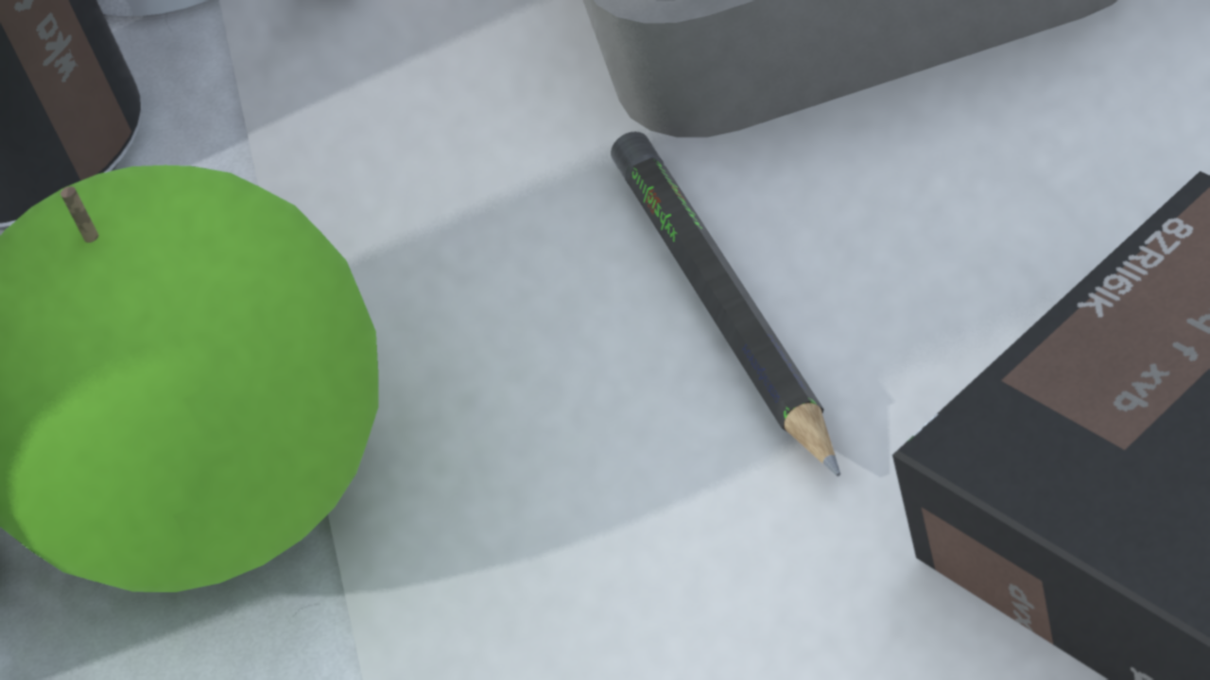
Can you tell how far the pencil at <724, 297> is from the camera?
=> About 0.466 m.
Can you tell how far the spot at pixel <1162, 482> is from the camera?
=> About 0.389 m.
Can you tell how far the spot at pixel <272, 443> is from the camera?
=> About 0.419 m.
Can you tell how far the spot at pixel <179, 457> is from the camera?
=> About 0.412 m.
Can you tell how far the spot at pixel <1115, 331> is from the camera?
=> About 0.412 m.
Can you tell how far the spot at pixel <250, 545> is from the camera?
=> About 0.429 m.
